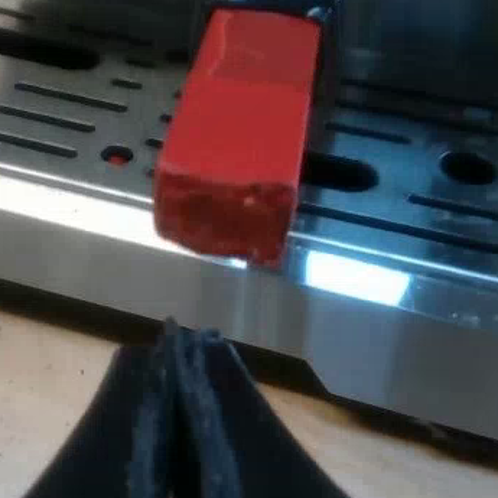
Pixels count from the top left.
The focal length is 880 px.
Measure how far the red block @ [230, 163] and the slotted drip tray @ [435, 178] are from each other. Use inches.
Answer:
6.7 in
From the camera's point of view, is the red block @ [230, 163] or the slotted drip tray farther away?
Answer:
the slotted drip tray
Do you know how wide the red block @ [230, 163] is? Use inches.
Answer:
0.9 in
